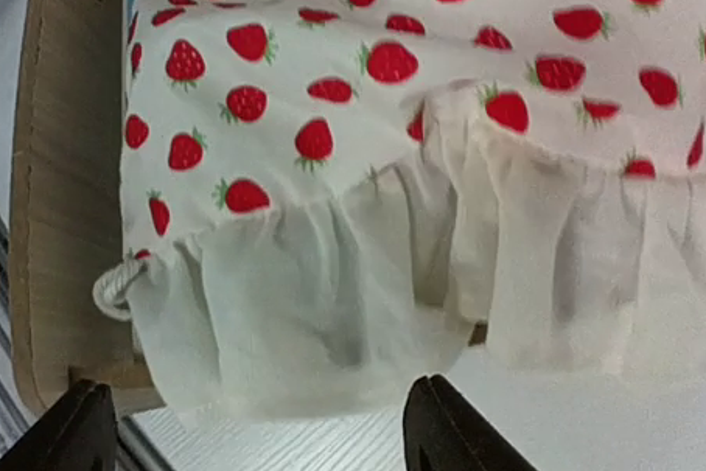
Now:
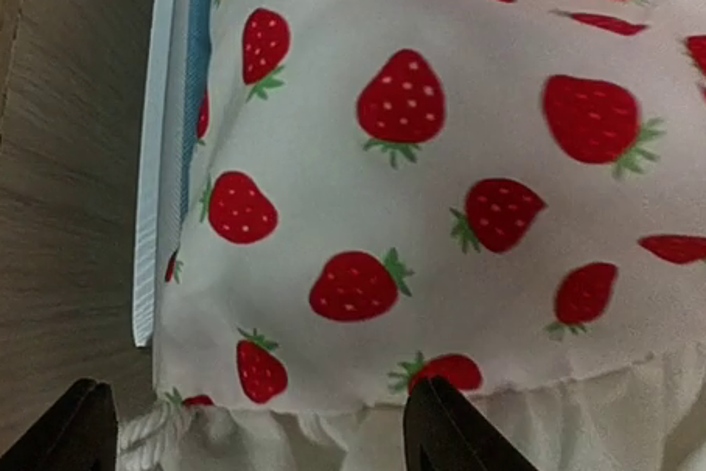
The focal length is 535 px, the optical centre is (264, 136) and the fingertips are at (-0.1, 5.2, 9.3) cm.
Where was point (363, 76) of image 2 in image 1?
[166, 56]
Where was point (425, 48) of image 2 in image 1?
[187, 36]
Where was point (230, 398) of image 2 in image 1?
[153, 242]
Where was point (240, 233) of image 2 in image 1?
[137, 142]
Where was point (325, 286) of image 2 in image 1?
[173, 155]
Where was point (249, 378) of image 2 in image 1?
[156, 221]
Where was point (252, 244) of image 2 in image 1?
[142, 145]
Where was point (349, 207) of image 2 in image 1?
[173, 115]
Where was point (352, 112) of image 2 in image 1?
[165, 73]
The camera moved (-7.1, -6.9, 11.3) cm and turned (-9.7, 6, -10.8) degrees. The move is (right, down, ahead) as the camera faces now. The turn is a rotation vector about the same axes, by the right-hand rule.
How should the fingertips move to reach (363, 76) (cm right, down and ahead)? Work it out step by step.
Match in image 1: (166, 56)
Lens distortion: small
With the camera's turn undone = (166, 56) rotated by (9.7, -6, 10.8) degrees = (128, -67)
Shift in x = 128 - 363 = -235 px
Pixels from centre = 128 - 264 = -136 px
Depth = (focal length · move right - pixels from centre · move ahead) / shift = (535 · (-7.1) - (-136) · 11.3) / (-235) = (-3798.5 - (-1536.8)) / (-235) = -2261.7 / (-235) = 9.6 cm
Right of the camera = (x - centre x) · depth / focal length = (363 - 264) · 9.6 / 535 = 1.8 cm
Down from the camera = (y - centre y) · depth / focal length = (76 - 136) · 9.6 / 535 = -1.1 cm
Offset = (right, down, depth) - fingertips = (1.8, -1.1, 9.6) - (-0.1, 5.2, 9.3) = (1.9, -6.3, 0.3) cm
Between the fingers? no
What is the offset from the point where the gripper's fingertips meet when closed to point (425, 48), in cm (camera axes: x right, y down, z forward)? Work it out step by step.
Match in image 1: (187, 36)
Lens distortion: small
With the camera's turn undone = (187, 36) rotated by (9.7, -6, 10.8) degrees = (154, -84)
Shift in x = 154 - 425 = -271 px
Pixels from centre = 154 - 264 = -110 px
Depth = (focal length · move right - pixels from centre · move ahead) / shift = (535 · (-7.1) - (-110) · 11.3) / (-271) = (-3798.5 - (-1243)) / (-271) = -2555.5 / (-271) = 9.4 cm
Right of the camera ≈ 3.0 cm
Down from the camera ≈ -1.6 cm
Offset = (right, down, depth) - fingertips = (3.0, -1.6, 9.4) - (-0.1, 5.2, 9.3) = (3.1, -6.8, 0.1) cm
Between the fingers? no
